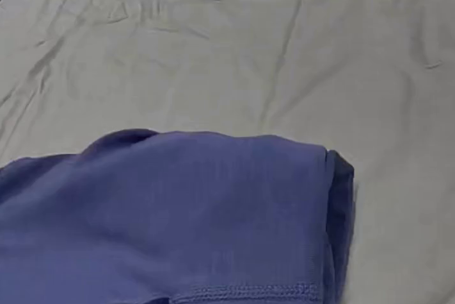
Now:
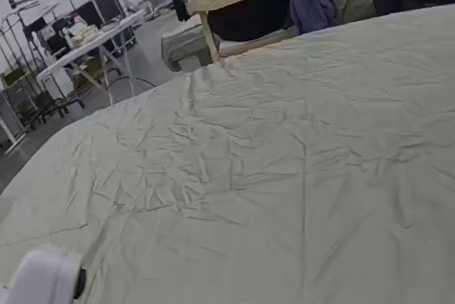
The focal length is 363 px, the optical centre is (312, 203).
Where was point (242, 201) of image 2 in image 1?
[217, 11]
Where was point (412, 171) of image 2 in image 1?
[445, 8]
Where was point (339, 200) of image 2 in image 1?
[341, 21]
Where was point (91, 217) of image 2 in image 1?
[51, 33]
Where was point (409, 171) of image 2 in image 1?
[442, 7]
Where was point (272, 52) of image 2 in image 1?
out of view
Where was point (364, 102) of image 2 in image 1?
out of view
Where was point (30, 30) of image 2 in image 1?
out of view
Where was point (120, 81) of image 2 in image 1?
out of view
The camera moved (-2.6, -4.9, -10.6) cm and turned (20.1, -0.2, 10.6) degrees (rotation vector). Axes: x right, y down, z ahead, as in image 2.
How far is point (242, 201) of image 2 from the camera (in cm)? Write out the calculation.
Match in image 1: (217, 11)
Lens distortion: too large to triangulate
Estimated depth ≈ 49.7 cm
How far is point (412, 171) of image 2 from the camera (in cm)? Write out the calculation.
Match in image 1: (445, 8)
Lens distortion: too large to triangulate
Estimated depth ≈ 44.6 cm
